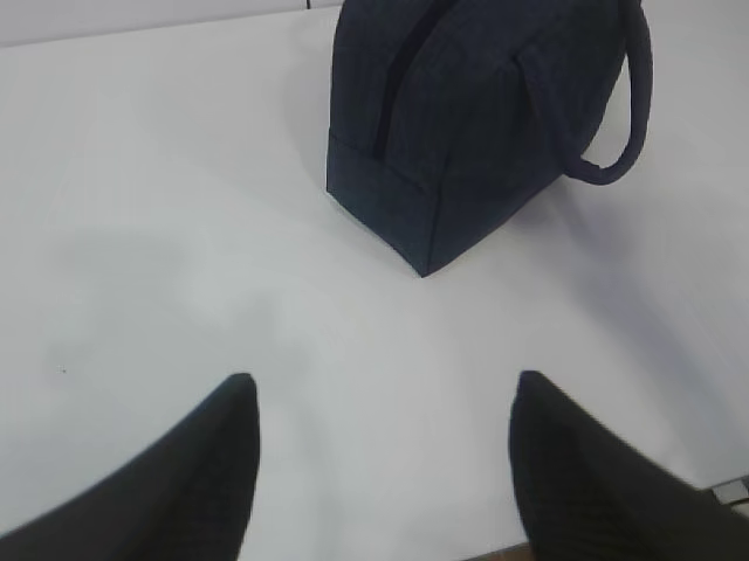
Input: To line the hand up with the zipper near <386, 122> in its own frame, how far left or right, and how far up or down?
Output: The gripper should go 4 millimetres to the right and 25 millimetres up.
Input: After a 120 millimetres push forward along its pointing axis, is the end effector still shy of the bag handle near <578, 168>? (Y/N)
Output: Y
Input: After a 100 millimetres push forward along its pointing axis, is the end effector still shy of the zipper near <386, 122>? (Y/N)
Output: Y
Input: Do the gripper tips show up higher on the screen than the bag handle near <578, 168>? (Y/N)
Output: N.
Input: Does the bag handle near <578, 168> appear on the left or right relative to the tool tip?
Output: The answer is right.
